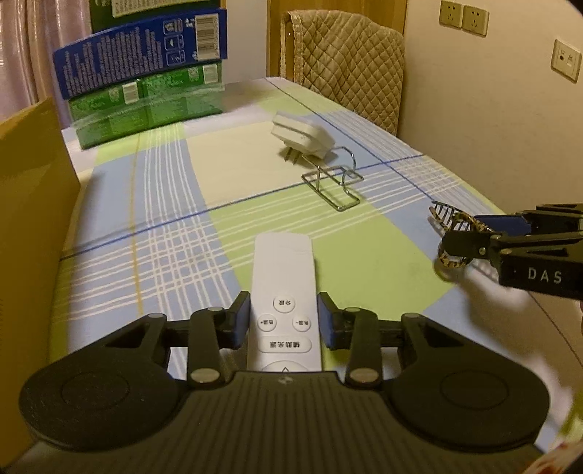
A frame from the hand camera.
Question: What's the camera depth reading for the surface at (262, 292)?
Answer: Around 5.9 inches

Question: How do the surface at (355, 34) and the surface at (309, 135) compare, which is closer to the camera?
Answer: The surface at (309, 135)

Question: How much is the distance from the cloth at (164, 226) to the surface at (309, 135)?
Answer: Around 6.7 inches

